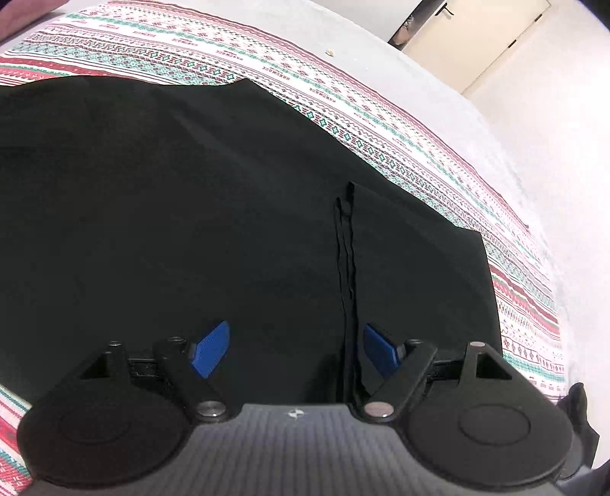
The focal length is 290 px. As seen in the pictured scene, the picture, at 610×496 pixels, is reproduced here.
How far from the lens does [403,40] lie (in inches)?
54.85

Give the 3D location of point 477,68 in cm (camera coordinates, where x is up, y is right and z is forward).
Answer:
(148.0, 137.9, 154.0)

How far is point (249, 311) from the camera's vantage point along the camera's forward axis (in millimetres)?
174

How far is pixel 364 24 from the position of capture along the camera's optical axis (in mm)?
1347

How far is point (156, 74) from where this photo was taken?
23.7 centimetres

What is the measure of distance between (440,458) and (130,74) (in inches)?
14.53

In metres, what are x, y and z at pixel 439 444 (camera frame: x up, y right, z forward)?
(-0.040, 0.029, 0.046)

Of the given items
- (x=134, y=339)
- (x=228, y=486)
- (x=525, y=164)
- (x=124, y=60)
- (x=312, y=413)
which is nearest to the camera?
(x=228, y=486)

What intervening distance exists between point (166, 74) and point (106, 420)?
1.080ft

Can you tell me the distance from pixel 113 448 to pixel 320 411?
49mm

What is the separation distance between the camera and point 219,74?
10.95 inches

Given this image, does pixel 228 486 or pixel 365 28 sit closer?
pixel 228 486

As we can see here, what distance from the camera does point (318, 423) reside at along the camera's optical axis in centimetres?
5.7

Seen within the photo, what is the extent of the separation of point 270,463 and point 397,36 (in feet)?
6.897

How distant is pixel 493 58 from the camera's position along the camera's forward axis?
4.695ft

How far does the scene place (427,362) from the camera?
8.2cm

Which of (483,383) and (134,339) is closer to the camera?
(483,383)
